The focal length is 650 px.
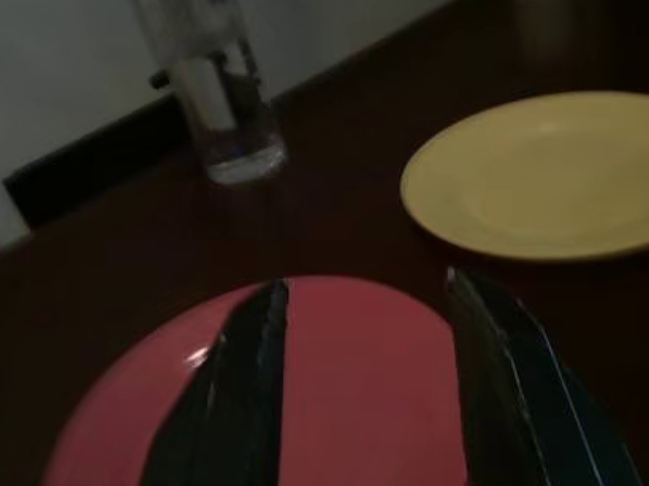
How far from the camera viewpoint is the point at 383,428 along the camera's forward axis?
284 millimetres

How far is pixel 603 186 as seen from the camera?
0.399 meters

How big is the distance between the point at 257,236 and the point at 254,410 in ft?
1.265

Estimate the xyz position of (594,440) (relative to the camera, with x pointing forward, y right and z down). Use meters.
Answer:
(0.071, 0.030, 0.022)

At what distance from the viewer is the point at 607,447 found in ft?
0.232

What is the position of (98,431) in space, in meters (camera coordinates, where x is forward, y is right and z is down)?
(0.313, -0.109, 0.092)

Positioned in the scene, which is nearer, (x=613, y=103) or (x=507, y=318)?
(x=507, y=318)

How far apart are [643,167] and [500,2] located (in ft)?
1.477

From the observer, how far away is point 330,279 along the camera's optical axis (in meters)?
0.363

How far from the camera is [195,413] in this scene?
76 millimetres

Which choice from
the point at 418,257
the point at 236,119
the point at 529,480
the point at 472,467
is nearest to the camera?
the point at 529,480

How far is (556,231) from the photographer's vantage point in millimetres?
375

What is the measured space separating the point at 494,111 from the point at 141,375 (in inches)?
12.86

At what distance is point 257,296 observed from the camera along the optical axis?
9.8 cm

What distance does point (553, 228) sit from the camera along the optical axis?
0.377 metres

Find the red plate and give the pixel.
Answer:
(356, 470)

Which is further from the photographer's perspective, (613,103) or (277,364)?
(613,103)
